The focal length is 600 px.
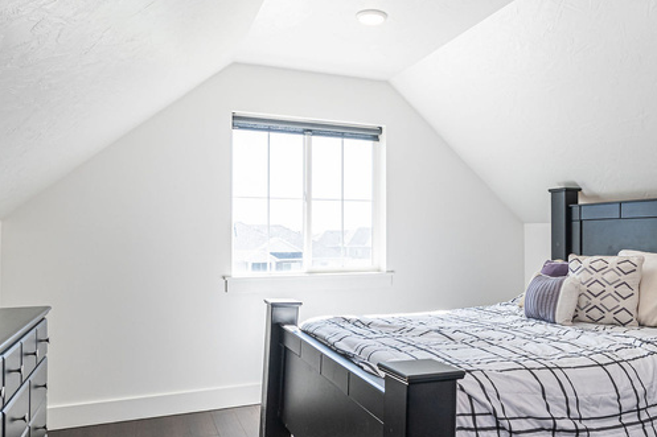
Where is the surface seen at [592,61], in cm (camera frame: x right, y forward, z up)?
(134, 294, 79)

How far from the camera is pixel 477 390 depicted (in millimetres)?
1769

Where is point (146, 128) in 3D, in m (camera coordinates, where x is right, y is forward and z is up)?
(-1.14, 4.11, 0.57)

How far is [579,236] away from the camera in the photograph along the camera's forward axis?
13.1ft

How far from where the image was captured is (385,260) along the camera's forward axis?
15.0 feet

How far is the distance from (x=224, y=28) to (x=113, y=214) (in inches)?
63.4

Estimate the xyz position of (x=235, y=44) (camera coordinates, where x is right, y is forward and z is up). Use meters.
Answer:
(-0.49, 3.55, 0.97)

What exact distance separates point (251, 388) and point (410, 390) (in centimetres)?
286

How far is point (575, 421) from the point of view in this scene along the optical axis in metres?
1.84

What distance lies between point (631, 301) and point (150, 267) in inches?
115

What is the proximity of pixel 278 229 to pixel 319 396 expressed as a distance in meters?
2.05

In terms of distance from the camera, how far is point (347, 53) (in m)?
3.96

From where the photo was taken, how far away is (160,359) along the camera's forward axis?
13.3 ft

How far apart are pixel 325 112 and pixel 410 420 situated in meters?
3.21

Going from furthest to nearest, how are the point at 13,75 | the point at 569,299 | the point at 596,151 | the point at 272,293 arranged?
the point at 272,293 > the point at 596,151 > the point at 569,299 > the point at 13,75

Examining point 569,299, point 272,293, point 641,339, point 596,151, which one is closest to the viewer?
point 641,339

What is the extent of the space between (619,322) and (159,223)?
288cm

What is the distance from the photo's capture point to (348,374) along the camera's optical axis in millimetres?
2185

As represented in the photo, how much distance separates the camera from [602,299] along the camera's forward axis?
289 centimetres

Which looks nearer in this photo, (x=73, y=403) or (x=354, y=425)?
(x=354, y=425)

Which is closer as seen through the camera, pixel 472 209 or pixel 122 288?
pixel 122 288

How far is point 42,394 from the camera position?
2.37 meters
